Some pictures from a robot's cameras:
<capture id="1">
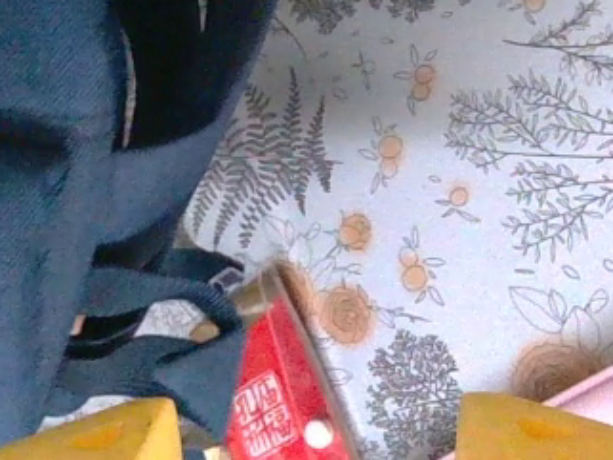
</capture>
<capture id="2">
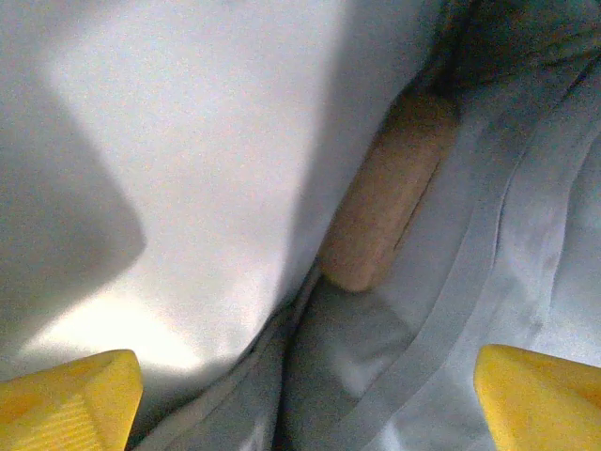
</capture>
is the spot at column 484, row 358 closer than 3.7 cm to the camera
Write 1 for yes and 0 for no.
0
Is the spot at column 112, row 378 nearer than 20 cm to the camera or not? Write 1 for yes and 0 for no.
1
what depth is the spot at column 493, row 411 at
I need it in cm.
Approximately 8.6 cm.
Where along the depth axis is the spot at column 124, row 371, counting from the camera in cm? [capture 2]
Around 8.7 cm.
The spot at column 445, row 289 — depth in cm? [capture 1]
It's about 32.9 cm away.
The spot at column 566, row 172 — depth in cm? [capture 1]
29.4 cm from the camera.
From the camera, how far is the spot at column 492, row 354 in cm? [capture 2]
It's roughly 8.6 cm from the lens.
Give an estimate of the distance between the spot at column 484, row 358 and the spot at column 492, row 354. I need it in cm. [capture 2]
0.5 cm
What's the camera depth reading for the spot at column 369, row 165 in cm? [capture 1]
35.6 cm, roughly.
